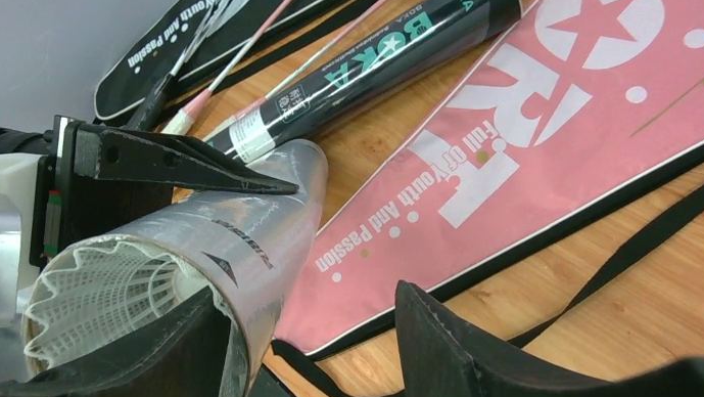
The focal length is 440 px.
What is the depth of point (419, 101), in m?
0.48
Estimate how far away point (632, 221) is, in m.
0.38
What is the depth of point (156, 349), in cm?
8.7
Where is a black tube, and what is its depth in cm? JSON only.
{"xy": [454, 19], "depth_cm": 40.7}
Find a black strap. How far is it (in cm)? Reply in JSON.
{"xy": [701, 199], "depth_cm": 35.5}
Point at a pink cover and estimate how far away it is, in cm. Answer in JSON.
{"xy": [608, 85], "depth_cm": 39.3}
